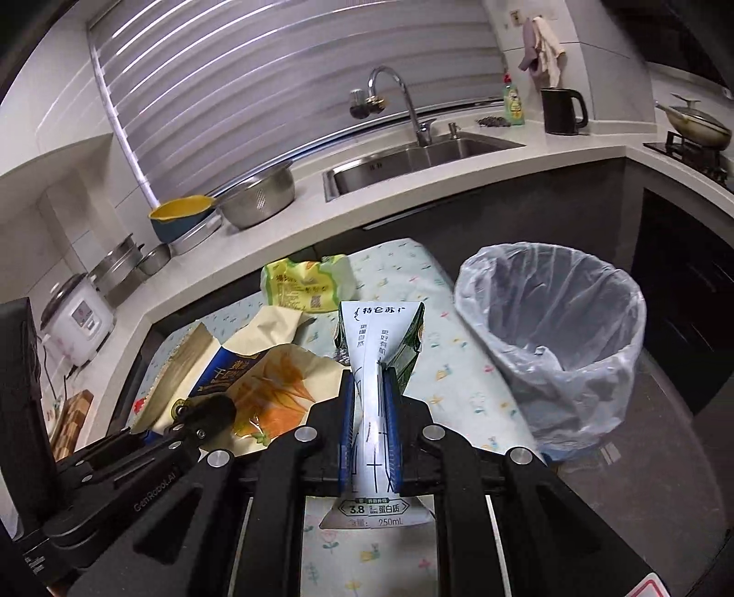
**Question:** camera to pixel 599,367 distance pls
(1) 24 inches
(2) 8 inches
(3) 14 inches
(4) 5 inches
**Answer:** 2

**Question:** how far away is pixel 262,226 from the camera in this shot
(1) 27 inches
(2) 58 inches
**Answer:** 1

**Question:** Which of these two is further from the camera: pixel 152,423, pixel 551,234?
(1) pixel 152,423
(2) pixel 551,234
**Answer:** 2

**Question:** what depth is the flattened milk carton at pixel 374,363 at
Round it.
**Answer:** 5 inches

